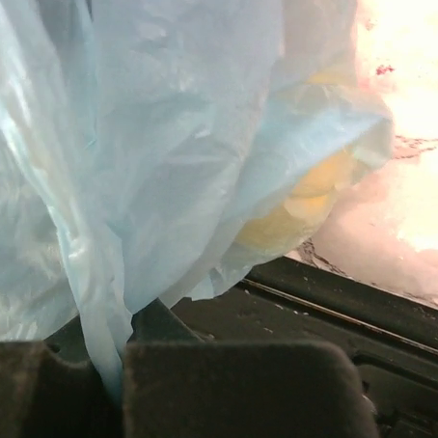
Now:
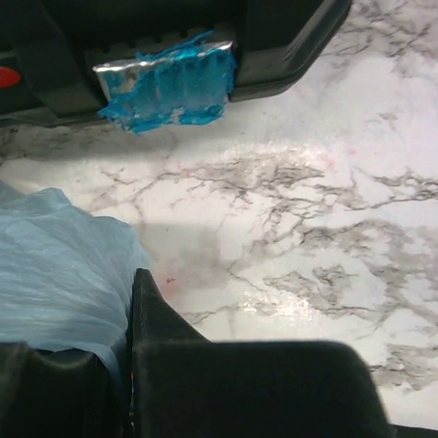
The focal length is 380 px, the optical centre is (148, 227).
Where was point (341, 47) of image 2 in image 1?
out of view
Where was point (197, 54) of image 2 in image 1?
out of view
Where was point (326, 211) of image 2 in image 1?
out of view
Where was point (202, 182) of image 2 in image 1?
out of view
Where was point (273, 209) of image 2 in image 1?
out of view
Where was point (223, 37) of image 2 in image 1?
out of view
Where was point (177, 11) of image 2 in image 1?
out of view
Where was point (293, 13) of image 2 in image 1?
out of view
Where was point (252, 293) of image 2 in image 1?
out of view
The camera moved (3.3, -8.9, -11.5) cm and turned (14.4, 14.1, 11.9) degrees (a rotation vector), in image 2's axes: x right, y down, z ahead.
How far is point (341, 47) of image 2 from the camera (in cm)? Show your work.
Match in image 1: out of view, so can't triangulate
Estimated depth ≈ 30.1 cm
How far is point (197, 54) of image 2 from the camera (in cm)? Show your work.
Match in image 1: out of view, so can't triangulate
Estimated depth ≈ 17.3 cm
